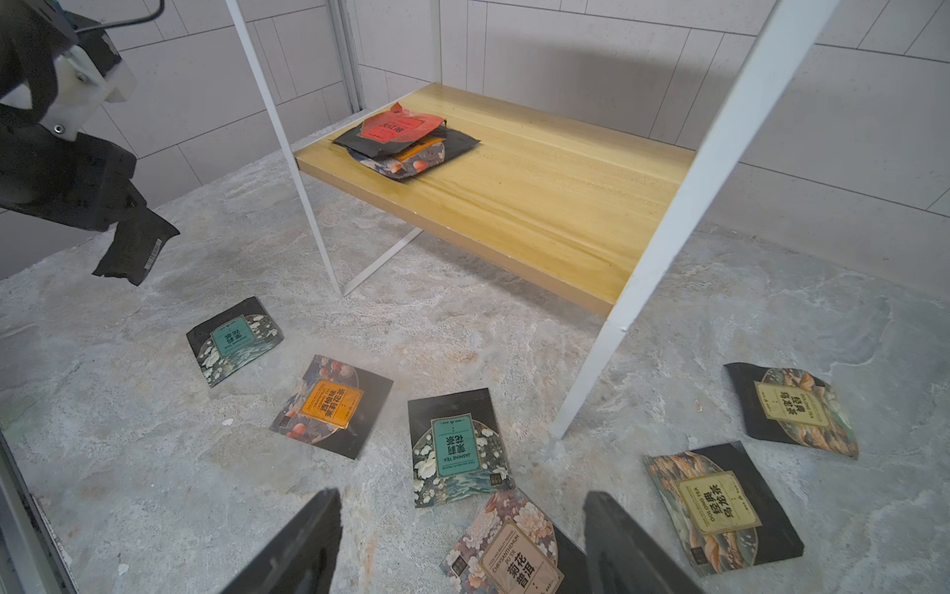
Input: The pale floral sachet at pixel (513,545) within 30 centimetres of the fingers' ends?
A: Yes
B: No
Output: A
